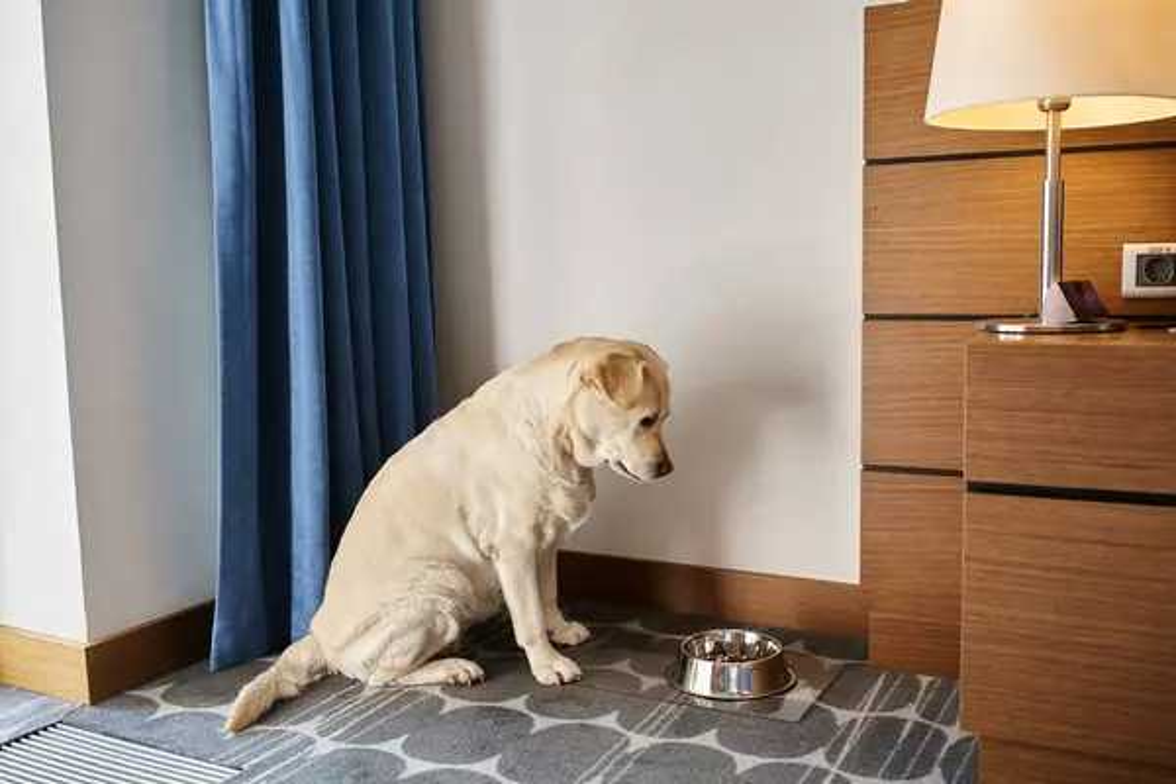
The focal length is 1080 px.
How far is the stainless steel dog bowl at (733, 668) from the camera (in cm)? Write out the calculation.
Endpoints: (672, 677), (794, 677)
Physical size: about 25.6 cm
Size in the image = 794 - 672 = 122 px
Distance from the camera = focal length * physical size / size in the image = 1080 * 25.6 / 122 = 226.6 cm
